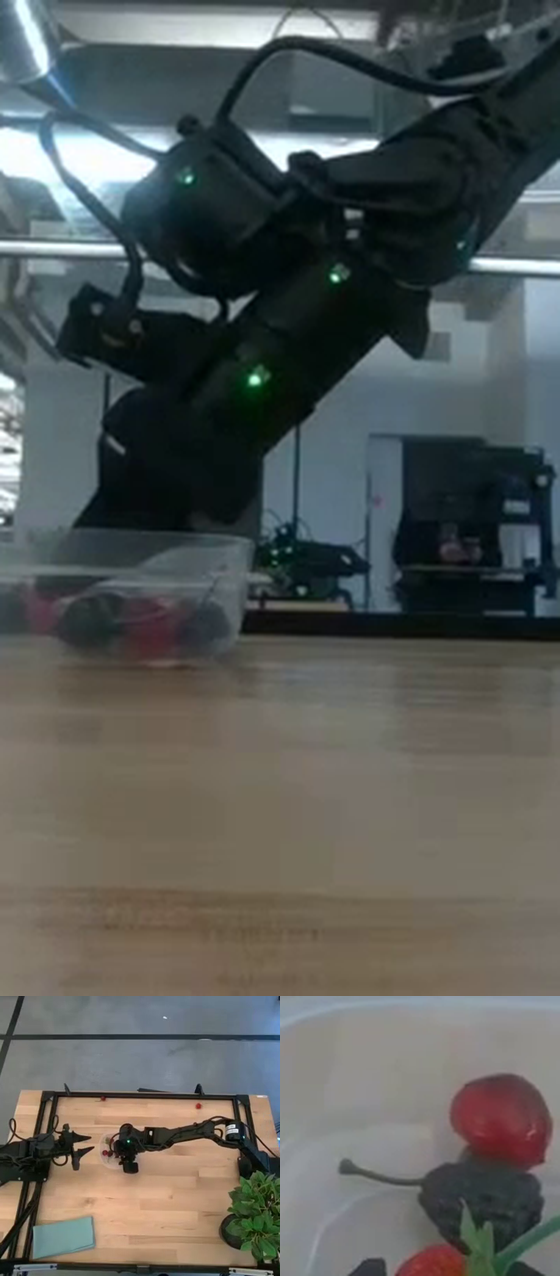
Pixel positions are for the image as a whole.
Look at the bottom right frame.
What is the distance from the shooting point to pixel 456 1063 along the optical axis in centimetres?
16.4

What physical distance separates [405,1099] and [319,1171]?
0.031 metres

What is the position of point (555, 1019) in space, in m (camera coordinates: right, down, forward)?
(0.040, -0.034, 0.177)

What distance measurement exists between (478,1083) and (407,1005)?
0.048m

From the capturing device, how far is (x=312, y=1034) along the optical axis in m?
0.164

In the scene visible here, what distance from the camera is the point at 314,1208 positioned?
141 mm

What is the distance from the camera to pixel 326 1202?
14.2 cm

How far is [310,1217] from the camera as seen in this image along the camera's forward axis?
5.49 inches

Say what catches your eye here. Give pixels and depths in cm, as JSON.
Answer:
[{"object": "small red berry", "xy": [501, 1118], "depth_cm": 13.0}, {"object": "dark maroon berry", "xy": [483, 1199], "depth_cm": 11.9}]

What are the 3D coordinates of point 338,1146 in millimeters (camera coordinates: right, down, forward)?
(-21, 3, 149)

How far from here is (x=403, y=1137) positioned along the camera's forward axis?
0.152 meters

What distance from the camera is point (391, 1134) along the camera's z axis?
0.499 feet

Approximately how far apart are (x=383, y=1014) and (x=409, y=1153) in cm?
4.5

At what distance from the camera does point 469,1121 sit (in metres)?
0.132
